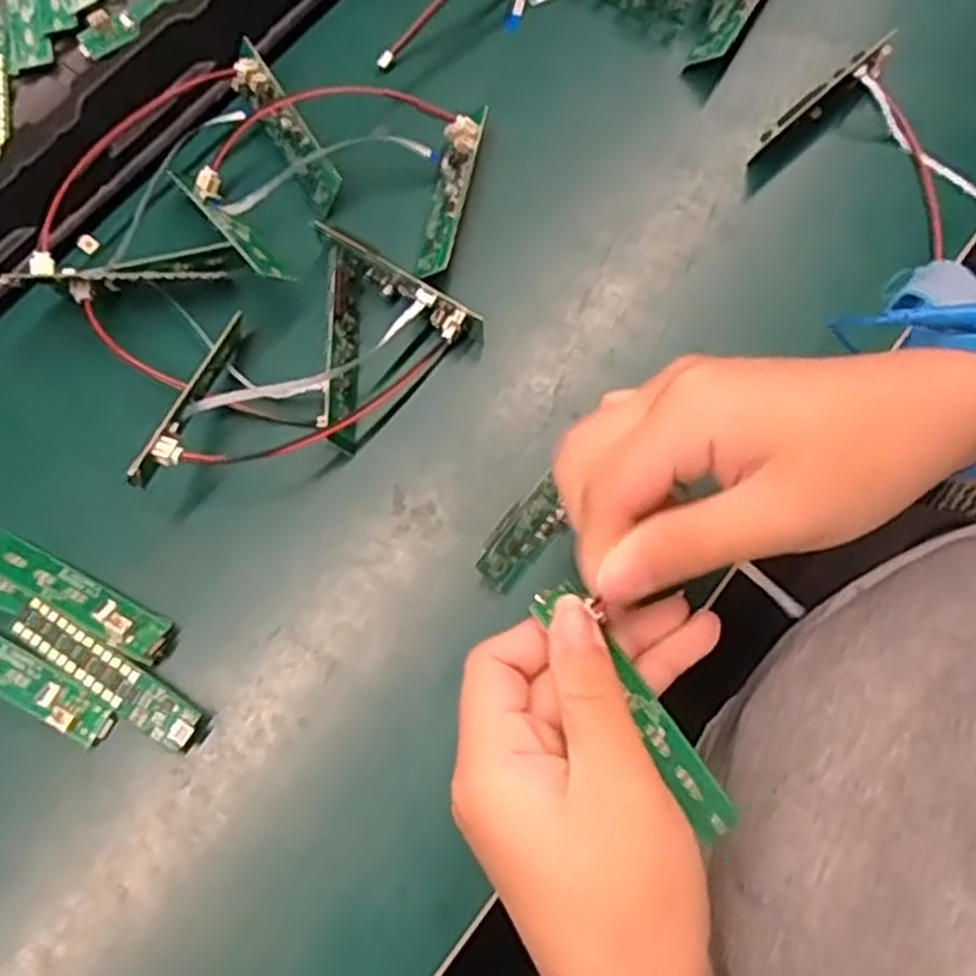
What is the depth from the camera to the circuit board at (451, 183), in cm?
36.1
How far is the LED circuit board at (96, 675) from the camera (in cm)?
31.4
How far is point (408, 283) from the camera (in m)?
0.343
